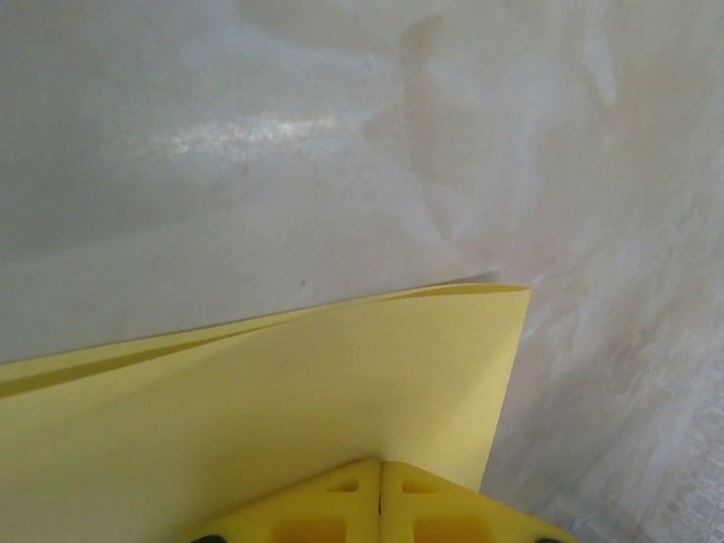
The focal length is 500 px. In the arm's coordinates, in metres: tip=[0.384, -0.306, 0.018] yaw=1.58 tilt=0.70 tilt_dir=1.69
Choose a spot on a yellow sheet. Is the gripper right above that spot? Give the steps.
Yellow sheet: pixel (116, 446)
Where the gripper would land: (374, 482)
Gap right in the picture ≈ -0.042 m
Gap up in the picture ≈ 0.027 m
Picture right, in the arm's axes = (cos(yaw), sin(yaw)) = (cos(1.58), sin(1.58)) = (-0.009, 1.000)
Picture up, in the arm's axes = (-sin(yaw), cos(yaw)) = (-1.000, -0.009)
Move = gap right × picture right + gap up × picture up = -0.042 × (-0.009, 1.000) + 0.027 × (-1.000, -0.009) = (-0.027, -0.042) m
Target = tip + move = (0.384, -0.306) + (-0.027, -0.042) = (0.357, -0.348) m
Distance to move = √((-0.027)² + (-0.042)²) = 0.050 m
Lined up (within 0.02 m)? 0.050 ≥ 0.02, so no
